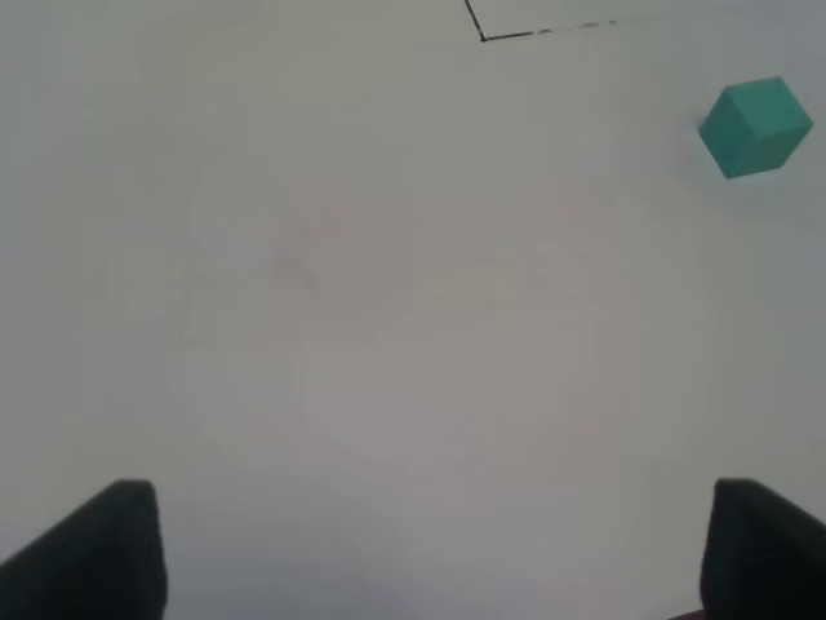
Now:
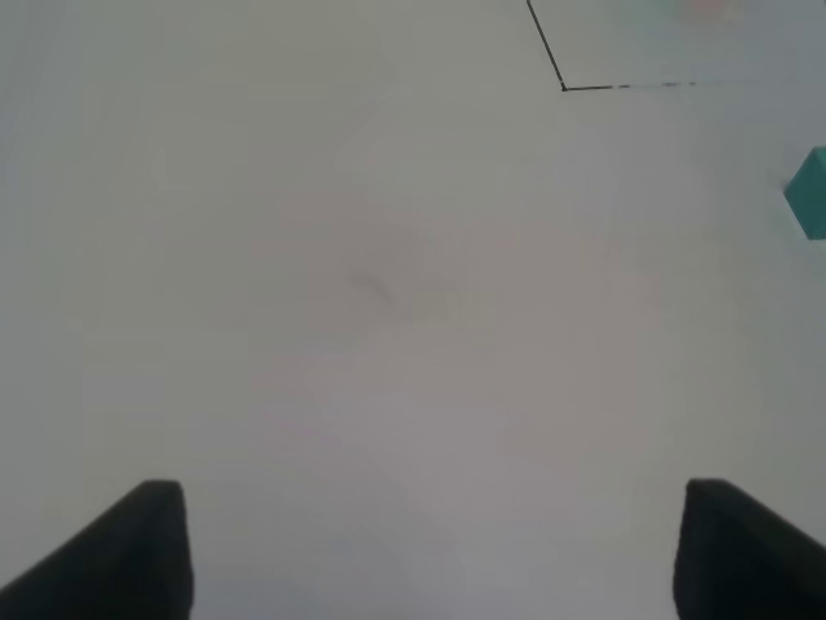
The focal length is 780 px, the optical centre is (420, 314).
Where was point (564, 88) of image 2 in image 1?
[483, 38]
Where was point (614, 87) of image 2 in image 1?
[534, 32]
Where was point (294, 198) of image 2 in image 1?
[210, 183]
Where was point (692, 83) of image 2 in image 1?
[607, 21]
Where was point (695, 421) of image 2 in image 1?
[624, 378]
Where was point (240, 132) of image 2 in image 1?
[145, 115]
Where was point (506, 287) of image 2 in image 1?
[435, 259]
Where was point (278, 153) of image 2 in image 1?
[187, 134]
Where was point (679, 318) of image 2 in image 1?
[605, 274]
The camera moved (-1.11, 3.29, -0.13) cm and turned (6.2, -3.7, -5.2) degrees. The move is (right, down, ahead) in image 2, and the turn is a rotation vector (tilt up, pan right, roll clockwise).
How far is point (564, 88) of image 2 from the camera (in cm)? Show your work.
In image 1: (483, 38)
Lens distortion: small
Without the rotation = (483, 38) rotated by (-6.2, 3.7, 5.2) degrees = (552, 137)
Shift in y = 137 - 88 = 49 px
Pixels from centre = 137 - 314 = -177 px
Depth = (focal length * move down - pixels from centre * move ahead) / shift = (780 * 3.29 - (-177) * (-0.13)) / 49 = (2566.2 - 23.01) / 49 = 2543.19 / 49 = 51.9 cm
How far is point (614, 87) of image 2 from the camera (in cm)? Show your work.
In image 1: (534, 32)
Lens distortion: small
Without the rotation = (534, 32) rotated by (-6.2, 3.7, 5.2) degrees = (602, 135)
Shift in y = 135 - 87 = 48 px
Pixels from centre = 135 - 314 = -179 px
Depth = (focal length * move down - pixels from centre * move ahead) / shift = (780 * 3.29 - (-179) * (-0.13)) / 48 = (2566.2 - 23.27) / 48 = 2542.93 / 48 = 53.0 cm
